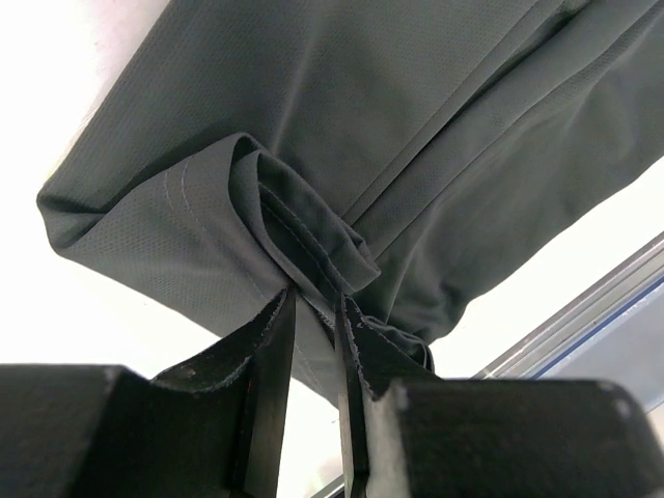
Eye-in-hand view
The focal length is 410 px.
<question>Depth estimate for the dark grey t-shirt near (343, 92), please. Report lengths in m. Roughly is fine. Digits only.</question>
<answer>0.15</answer>
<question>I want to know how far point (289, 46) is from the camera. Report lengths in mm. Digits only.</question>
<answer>130</answer>
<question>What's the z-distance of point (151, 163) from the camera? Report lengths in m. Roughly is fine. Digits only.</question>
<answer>0.14</answer>
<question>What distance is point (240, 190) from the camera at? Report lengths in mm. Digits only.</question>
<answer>138</answer>
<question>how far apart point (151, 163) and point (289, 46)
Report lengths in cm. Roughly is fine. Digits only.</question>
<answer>6</answer>
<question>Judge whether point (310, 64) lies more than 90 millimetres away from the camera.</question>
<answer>Yes</answer>
